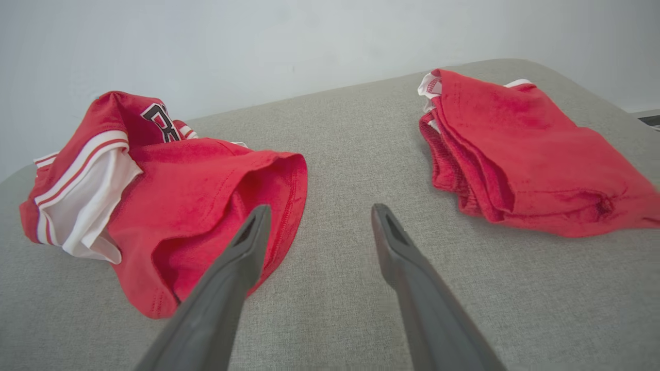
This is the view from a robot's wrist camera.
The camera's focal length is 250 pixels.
- closer to viewer the spot at 150,209 vs the spot at 257,65: the spot at 150,209
- the spot at 163,79 z-depth: 54.7cm
- the spot at 342,138 depth from viewpoint: 30.0cm
- closer: the spot at 137,284 or the spot at 568,315: the spot at 568,315
- d(the spot at 137,284, the spot at 163,79): 52.2cm
- the spot at 164,259 / the spot at 568,315 distance: 27.2cm
- the spot at 164,259 observed depth: 17.5cm
